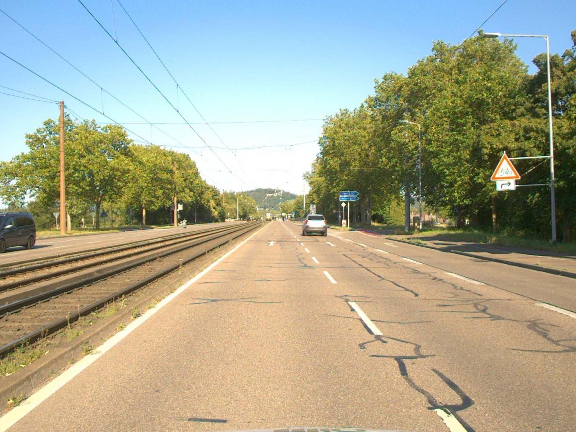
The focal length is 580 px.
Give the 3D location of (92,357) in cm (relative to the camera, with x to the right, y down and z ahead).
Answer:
(-212, 146, 633)

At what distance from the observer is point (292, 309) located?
963cm

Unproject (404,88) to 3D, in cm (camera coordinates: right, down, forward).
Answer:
(1052, -1101, 5257)

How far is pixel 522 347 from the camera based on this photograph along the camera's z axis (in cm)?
688

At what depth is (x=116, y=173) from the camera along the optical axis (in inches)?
2732

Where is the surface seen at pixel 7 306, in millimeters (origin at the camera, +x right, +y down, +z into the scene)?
(-4793, 1480, 9945)

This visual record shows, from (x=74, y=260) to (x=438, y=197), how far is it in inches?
1421

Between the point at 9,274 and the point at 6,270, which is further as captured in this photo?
the point at 6,270

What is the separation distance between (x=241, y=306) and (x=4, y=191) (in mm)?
61248

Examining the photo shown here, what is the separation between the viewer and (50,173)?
6256 cm

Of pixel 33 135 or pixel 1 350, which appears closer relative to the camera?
pixel 1 350

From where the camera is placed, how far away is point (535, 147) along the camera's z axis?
24826mm

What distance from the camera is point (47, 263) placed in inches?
828

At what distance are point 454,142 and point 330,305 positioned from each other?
32.5 m

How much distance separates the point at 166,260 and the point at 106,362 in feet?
55.3

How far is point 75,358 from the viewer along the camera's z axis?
612 centimetres

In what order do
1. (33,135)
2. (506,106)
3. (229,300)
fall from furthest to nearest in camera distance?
(33,135) → (506,106) → (229,300)

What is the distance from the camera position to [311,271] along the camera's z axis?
16.3m

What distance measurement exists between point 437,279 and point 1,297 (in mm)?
9820

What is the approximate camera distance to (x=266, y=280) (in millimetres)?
14003

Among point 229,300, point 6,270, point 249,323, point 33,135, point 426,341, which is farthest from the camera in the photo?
point 33,135

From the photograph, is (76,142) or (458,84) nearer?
(458,84)

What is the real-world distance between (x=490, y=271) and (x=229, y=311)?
964 centimetres
